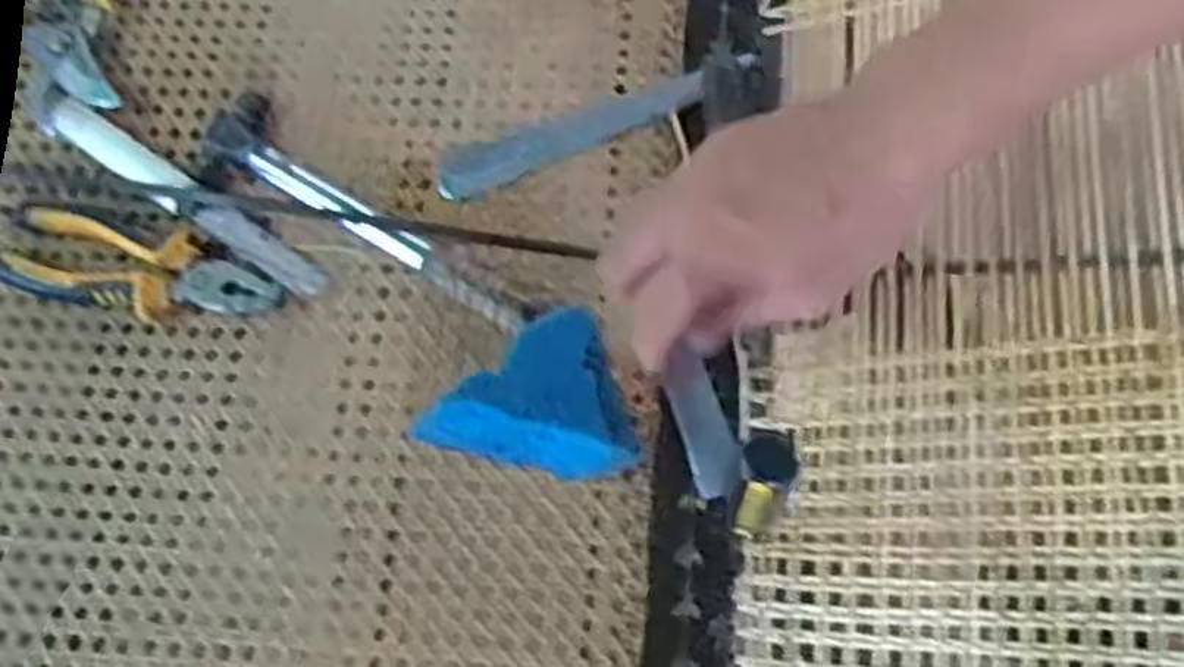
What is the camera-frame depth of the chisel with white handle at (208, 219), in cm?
54.6
